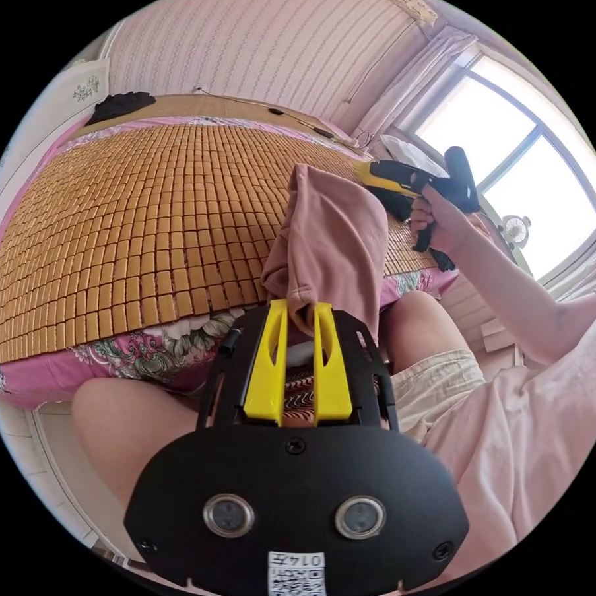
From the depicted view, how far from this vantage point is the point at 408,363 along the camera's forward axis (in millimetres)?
303

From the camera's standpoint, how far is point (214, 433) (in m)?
0.046

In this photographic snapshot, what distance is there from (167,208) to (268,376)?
384 millimetres

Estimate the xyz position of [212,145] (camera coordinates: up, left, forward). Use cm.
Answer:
(51.0, 28.7, 46.0)

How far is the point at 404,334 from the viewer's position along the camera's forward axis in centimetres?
36.2

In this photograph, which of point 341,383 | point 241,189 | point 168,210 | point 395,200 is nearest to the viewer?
point 341,383

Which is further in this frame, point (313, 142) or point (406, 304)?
point (313, 142)

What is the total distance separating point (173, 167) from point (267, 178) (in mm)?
265

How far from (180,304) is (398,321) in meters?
0.452

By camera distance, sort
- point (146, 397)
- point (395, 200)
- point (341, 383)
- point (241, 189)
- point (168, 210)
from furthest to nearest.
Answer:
point (395, 200) → point (241, 189) → point (168, 210) → point (146, 397) → point (341, 383)

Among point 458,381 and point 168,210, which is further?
point 168,210

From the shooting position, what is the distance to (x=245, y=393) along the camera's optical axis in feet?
0.215

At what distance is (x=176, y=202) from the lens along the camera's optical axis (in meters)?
0.300

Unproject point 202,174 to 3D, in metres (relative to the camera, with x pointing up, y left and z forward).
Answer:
(0.313, 0.242, 0.376)

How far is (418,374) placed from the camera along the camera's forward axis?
26.0 cm

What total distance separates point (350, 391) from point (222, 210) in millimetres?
389

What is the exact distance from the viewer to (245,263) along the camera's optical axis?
1.012ft

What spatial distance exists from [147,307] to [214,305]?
98 mm

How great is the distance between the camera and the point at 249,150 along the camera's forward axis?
519 millimetres

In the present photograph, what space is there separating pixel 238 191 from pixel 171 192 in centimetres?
15.7

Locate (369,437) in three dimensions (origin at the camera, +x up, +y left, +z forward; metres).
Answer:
(-0.044, -0.022, 0.046)

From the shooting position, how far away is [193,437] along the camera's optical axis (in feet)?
0.145

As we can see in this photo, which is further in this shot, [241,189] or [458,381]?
[241,189]
